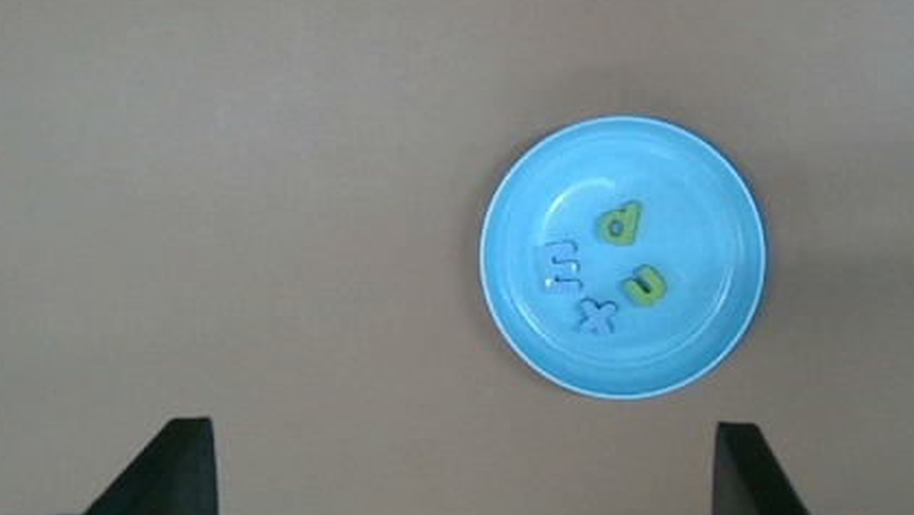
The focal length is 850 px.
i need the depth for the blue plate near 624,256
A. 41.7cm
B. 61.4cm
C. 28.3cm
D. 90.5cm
B
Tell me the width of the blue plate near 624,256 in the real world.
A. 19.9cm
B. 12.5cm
A
